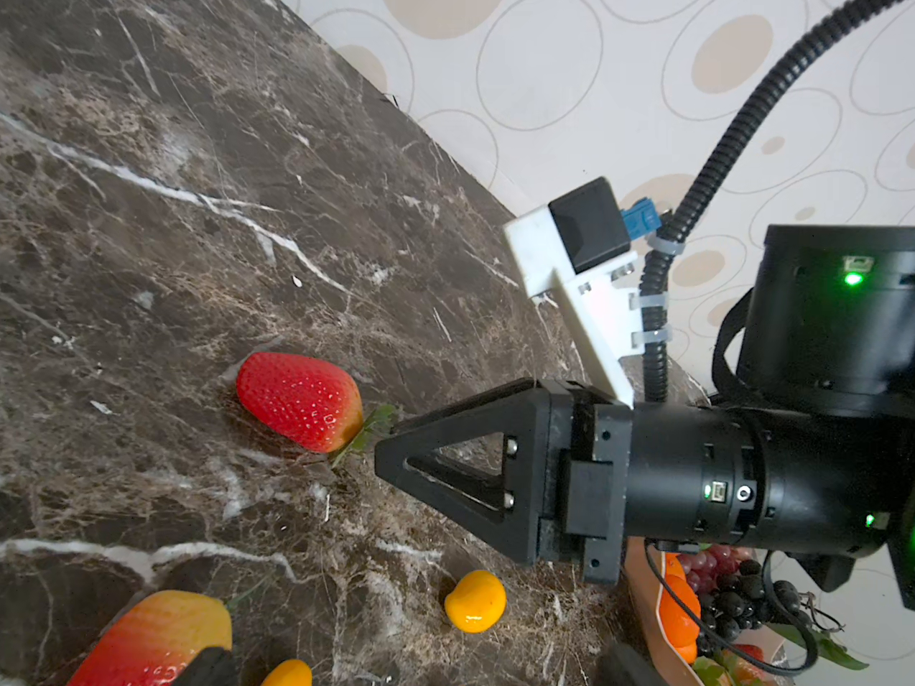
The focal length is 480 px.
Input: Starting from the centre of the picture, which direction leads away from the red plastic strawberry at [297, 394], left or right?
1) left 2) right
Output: 2) right
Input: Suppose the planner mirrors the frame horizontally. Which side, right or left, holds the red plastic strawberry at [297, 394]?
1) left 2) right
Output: 2) right
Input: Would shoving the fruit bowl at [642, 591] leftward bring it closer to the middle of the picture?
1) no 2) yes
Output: 2) yes
